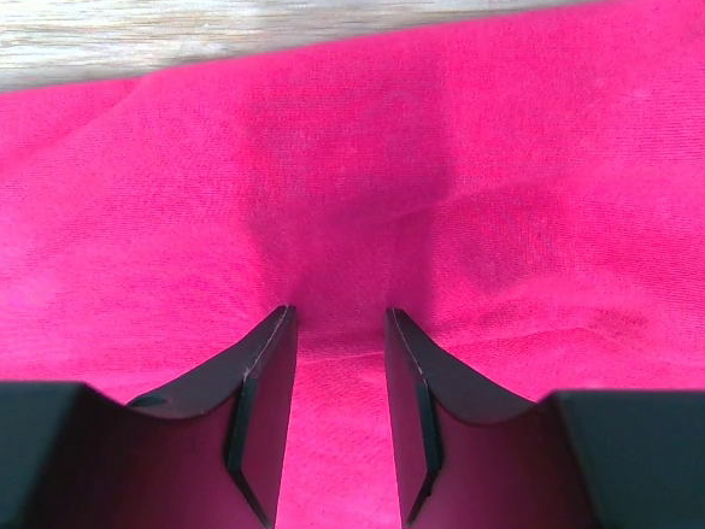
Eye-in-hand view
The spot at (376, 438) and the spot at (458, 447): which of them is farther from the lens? spot at (376, 438)
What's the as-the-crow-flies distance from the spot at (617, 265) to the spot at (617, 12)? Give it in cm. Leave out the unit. 6.7
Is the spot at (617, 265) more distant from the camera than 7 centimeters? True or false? True.
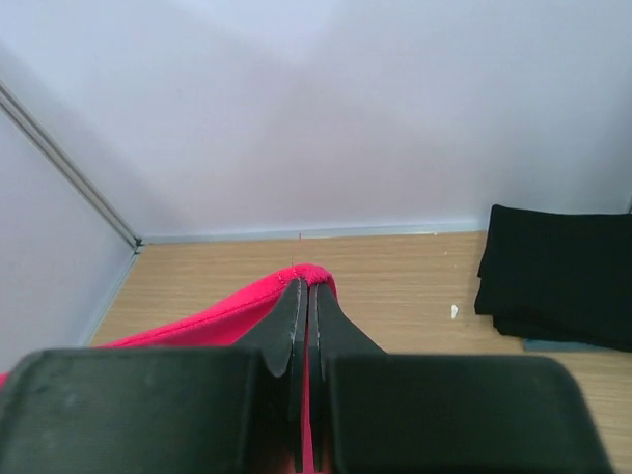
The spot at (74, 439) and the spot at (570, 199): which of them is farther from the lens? spot at (570, 199)
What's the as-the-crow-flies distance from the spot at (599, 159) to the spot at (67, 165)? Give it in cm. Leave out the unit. 110.7
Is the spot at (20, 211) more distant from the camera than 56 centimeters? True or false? True.
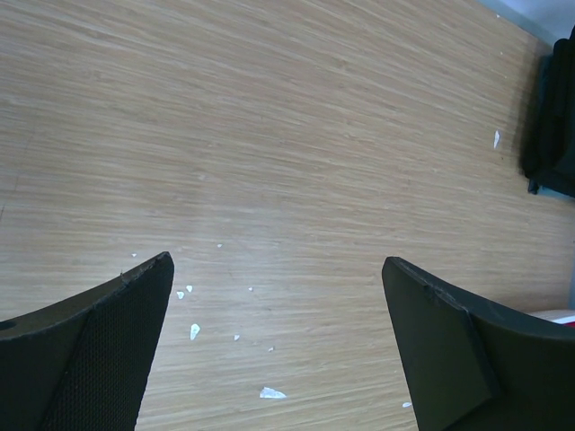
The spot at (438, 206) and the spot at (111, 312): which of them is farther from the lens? spot at (438, 206)
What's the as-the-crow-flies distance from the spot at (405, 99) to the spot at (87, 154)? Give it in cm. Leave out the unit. 38.3
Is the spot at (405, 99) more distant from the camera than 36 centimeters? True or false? True.
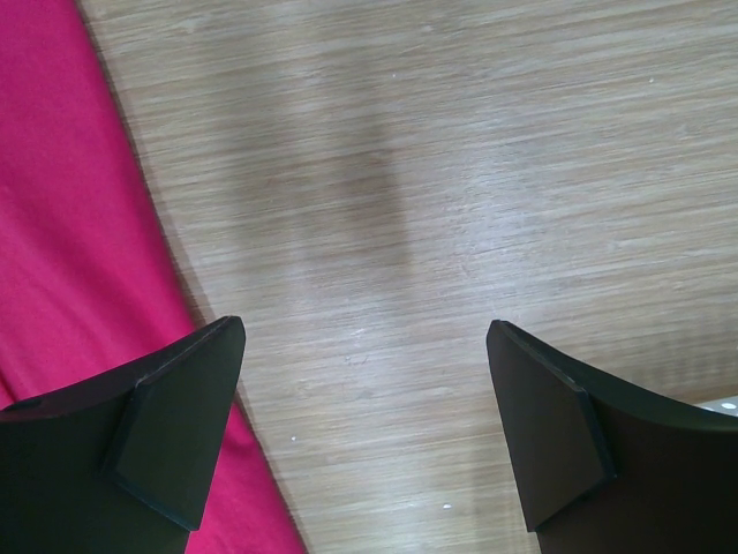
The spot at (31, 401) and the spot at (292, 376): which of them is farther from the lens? spot at (292, 376)
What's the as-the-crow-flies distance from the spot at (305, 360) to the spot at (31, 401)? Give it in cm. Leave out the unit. 16.7
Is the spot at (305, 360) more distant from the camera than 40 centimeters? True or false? False.
